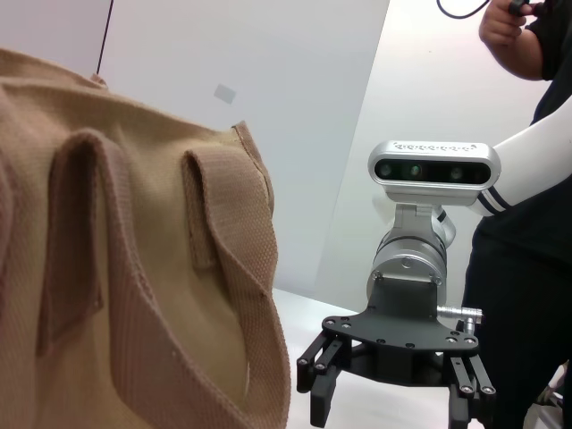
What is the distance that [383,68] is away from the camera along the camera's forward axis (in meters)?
1.73

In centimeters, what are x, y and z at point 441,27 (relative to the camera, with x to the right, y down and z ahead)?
(49.7, -58.7, 169.6)

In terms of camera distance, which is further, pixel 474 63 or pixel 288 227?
pixel 474 63

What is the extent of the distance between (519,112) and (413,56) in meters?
0.39

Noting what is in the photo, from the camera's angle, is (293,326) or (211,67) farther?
(211,67)

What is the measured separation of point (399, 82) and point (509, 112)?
367mm

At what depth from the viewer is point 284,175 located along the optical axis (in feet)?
3.03

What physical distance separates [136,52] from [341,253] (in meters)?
1.12

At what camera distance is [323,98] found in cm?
89.4

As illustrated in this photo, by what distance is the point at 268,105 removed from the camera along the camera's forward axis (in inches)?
35.45

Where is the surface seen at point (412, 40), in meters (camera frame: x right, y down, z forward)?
(0.412, -0.549, 1.706)

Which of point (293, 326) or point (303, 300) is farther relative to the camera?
point (303, 300)

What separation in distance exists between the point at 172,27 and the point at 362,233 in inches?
43.48

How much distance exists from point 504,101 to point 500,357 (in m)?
1.07

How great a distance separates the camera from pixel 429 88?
5.698ft

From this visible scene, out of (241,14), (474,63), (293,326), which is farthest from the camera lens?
(474,63)

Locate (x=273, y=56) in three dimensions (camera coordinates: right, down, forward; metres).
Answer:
(-0.010, -0.259, 0.882)

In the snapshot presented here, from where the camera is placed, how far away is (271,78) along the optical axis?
2.921 ft

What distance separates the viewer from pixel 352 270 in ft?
6.07

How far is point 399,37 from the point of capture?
5.595ft

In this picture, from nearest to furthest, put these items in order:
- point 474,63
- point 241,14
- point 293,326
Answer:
point 293,326, point 241,14, point 474,63

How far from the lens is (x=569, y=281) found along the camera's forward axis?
33.69 inches

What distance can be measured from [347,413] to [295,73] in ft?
1.83
